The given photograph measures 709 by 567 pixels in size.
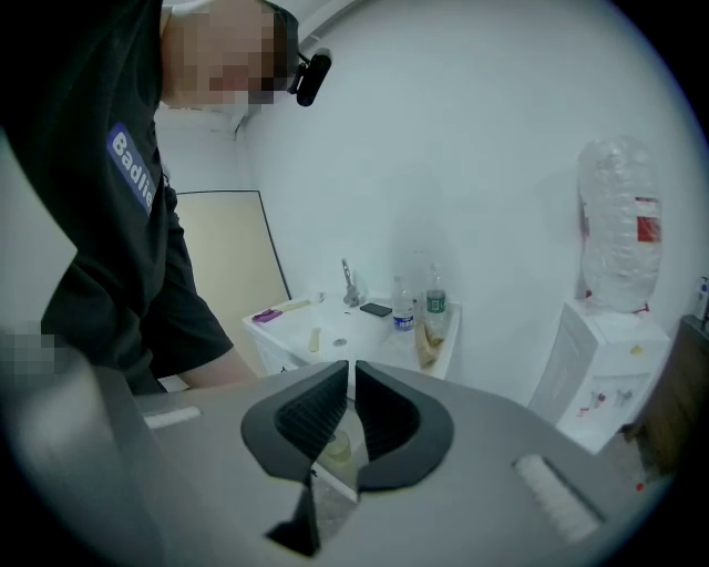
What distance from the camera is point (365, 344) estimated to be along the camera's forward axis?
674mm

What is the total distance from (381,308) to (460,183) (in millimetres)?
601

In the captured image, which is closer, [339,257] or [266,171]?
[339,257]

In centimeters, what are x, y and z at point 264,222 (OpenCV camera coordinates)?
(-80.6, -52.7, 136.4)

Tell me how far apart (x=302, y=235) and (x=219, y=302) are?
0.813 m

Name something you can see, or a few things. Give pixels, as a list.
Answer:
- water dispenser (612,333)

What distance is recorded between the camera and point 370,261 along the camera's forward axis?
0.823 metres

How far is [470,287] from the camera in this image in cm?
56.9

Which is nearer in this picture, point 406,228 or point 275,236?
point 406,228

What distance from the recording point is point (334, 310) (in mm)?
915

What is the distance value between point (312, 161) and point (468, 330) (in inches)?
47.59

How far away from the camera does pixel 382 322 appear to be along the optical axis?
0.691 metres

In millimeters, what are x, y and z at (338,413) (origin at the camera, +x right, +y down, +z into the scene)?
(-10, 85, 90)

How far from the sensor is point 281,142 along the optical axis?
0.999 metres

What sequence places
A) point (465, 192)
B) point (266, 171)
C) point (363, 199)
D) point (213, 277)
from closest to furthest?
1. point (465, 192)
2. point (363, 199)
3. point (213, 277)
4. point (266, 171)

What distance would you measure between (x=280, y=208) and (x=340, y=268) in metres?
0.734

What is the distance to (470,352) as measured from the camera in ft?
2.023

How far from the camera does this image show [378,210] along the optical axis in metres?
0.724
